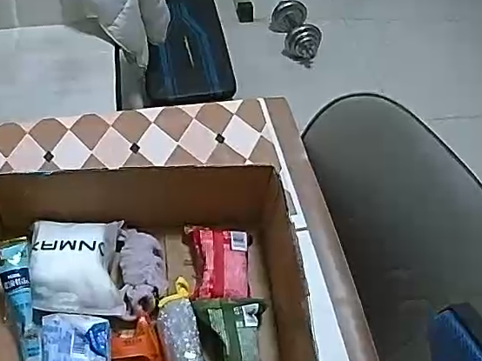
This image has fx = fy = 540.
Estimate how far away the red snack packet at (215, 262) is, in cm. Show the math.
Physical size ≈ 6.0 cm
Edge pixels: (194, 263), (247, 262)
Size in pixels = √((247 − 194)² + (263 − 262)²) = 53 px
Distance from the camera = focal length × physical size / size in pixels = 540 × 6.0 / 53 = 61.1 cm
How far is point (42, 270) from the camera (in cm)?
53.1
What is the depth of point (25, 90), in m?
1.180
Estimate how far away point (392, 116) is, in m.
0.646
